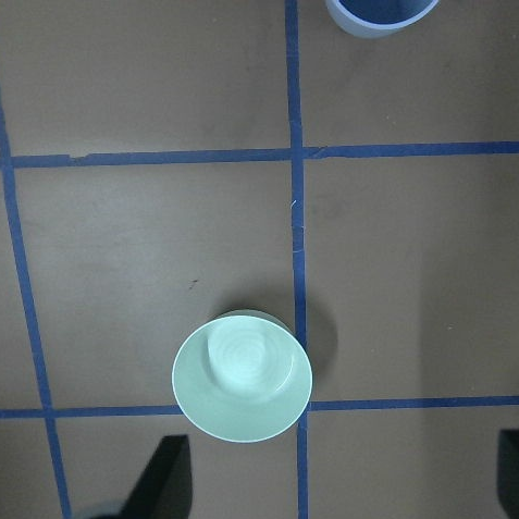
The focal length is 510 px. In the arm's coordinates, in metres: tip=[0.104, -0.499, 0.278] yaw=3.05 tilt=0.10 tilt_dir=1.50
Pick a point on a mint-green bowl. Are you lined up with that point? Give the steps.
Mint-green bowl: at (242, 380)
Spot straight below the gripper: (316, 257)
Gap right in the picture ≈ -0.072 m
Gap up in the picture ≈ -0.117 m
Picture right, in the arm's axes = (cos(yaw), sin(yaw)) = (cos(3.05), sin(3.05)) = (-0.996, 0.091)
Picture up, in the arm's axes = (-sin(yaw), cos(yaw)) = (-0.091, -0.996)
Move = gap right · picture right + gap up · picture up = -0.072 · (-0.996, 0.091) + (-0.117) · (-0.091, -0.996) = (0.082, 0.110) m
Target = tip + move = (0.104, -0.499) + (0.082, 0.110) = (0.186, -0.389) m
Distance to move = √(0.082² + 0.110²) = 0.137 m
Lined up (within 0.02 m)? 0.137 ≥ 0.02, so no
